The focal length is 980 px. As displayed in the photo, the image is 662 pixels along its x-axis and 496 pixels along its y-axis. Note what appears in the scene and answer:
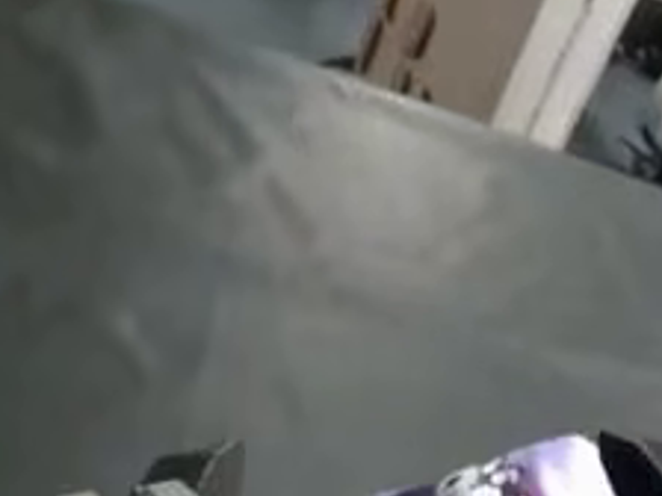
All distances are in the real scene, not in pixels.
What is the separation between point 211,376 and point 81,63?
195 millimetres

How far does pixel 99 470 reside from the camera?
26.7 cm

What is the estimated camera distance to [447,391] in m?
0.35

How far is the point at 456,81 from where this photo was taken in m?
1.37

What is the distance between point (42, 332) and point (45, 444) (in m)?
0.04

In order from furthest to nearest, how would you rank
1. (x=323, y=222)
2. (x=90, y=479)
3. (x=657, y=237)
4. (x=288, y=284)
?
1. (x=657, y=237)
2. (x=323, y=222)
3. (x=288, y=284)
4. (x=90, y=479)

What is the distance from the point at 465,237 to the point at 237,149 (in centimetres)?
10.9

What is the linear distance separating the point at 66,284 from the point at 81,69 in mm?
151

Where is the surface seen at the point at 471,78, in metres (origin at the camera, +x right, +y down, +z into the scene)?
(0.193, -0.232, 1.312)

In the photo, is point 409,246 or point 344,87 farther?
point 344,87

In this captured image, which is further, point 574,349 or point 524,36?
point 524,36

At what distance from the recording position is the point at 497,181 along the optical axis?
0.50 meters

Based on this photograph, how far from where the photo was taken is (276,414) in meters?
0.31

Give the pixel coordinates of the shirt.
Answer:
(500, 488)

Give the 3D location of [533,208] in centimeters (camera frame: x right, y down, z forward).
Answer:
(10.3, -2.0, 48.6)

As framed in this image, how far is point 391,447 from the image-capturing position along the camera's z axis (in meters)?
0.31

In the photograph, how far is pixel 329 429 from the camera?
12.18 inches

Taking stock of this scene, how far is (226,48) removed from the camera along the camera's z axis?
51.0 centimetres
